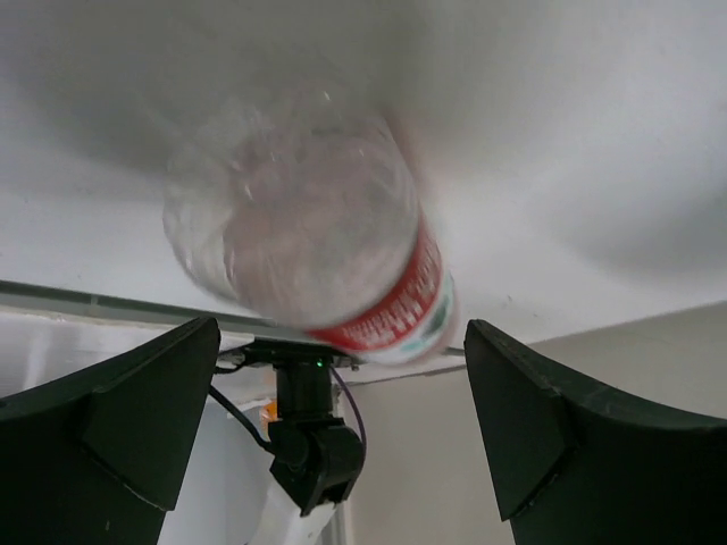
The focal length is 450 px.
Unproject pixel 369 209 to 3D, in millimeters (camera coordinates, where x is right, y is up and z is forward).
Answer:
(5, 20, 136)

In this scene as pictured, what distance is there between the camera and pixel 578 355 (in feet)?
1.933

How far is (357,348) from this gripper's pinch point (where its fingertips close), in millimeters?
18

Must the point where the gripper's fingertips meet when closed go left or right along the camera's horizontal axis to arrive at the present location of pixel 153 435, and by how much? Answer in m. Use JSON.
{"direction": "left", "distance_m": 0.043}

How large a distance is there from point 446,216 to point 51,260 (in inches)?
7.83

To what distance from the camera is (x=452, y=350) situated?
60.2 centimetres

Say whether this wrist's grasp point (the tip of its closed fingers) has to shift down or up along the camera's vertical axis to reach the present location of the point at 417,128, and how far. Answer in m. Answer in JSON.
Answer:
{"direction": "up", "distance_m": 0.068}

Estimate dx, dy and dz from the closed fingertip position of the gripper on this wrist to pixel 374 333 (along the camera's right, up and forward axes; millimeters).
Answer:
(12, -3, 5)

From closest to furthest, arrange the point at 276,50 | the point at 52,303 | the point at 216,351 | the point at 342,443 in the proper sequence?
1. the point at 276,50
2. the point at 216,351
3. the point at 52,303
4. the point at 342,443

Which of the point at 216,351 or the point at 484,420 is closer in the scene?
the point at 484,420

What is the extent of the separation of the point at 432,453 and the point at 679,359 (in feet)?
1.223

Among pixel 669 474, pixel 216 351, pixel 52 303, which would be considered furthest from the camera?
pixel 52 303

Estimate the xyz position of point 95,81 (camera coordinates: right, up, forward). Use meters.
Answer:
(-0.070, 0.053, 0.120)

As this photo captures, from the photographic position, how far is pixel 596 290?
15.16 inches

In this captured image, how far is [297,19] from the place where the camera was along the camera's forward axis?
0.108 m

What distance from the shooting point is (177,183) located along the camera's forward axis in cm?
16.9

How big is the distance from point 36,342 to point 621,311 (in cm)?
56.1

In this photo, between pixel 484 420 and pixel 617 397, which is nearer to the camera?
pixel 617 397

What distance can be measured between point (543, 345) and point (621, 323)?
10.5 centimetres

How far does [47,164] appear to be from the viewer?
0.151 metres

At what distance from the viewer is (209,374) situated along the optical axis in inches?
5.70

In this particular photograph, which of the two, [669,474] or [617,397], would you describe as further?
[617,397]

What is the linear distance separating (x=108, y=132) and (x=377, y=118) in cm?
8.6

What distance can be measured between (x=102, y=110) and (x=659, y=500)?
15.5 centimetres

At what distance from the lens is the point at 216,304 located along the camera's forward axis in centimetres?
31.8

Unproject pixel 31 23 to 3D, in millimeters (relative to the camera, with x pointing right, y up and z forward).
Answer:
(-75, 59, 102)

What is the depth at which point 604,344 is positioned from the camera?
22.51 inches
